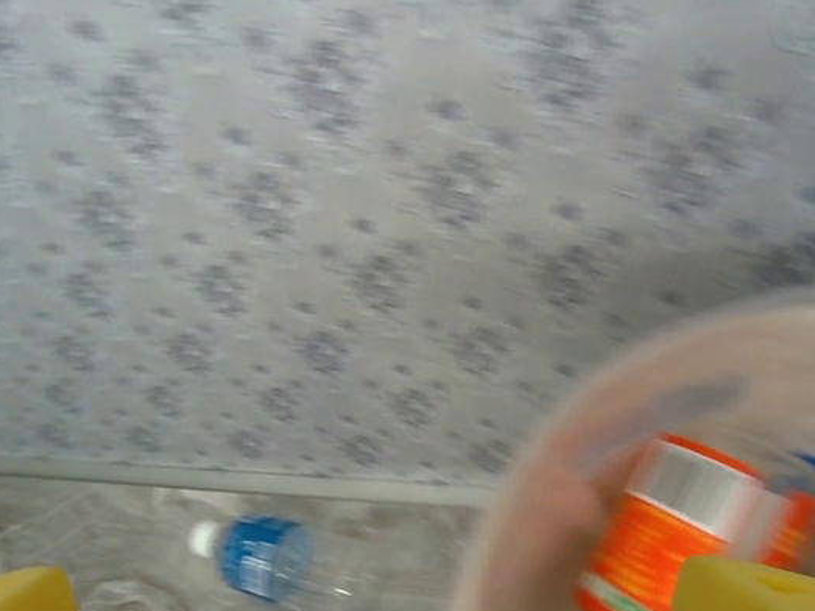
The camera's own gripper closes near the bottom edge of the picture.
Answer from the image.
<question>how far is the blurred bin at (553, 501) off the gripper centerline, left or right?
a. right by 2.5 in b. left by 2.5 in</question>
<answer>a</answer>
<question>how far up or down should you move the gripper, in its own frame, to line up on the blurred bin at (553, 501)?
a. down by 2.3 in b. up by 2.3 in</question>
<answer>a</answer>
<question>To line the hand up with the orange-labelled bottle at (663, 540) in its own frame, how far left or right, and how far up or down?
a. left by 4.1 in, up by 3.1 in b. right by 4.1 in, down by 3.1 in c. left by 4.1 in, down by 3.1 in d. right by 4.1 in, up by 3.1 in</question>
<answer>b</answer>
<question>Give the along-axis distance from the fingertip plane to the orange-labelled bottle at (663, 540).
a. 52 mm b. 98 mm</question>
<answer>b</answer>
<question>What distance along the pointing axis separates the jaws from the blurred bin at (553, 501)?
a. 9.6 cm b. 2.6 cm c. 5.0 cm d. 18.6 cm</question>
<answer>a</answer>
